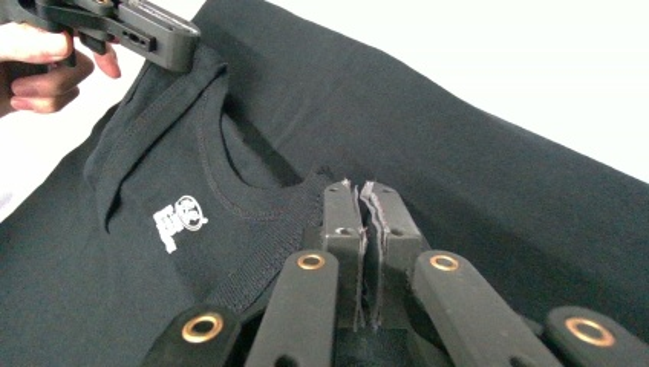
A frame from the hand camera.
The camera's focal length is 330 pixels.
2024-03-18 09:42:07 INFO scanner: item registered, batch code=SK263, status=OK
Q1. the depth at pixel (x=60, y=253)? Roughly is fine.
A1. Around 0.23 m

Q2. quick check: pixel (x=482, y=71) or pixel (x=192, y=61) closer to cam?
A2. Pixel (x=482, y=71)

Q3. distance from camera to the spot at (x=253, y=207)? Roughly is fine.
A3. Around 0.17 m

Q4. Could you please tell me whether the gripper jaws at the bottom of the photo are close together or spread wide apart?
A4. The gripper jaws are close together, with only a narrow gap between their tips.

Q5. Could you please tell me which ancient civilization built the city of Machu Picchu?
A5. The Inca civilization

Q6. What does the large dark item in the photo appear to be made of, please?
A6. Soft fabric

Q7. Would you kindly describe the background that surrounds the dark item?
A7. The background is a plain, bright white surface.

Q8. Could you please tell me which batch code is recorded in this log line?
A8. SK263

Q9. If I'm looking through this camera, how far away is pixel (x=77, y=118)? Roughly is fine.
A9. Around 0.30 m

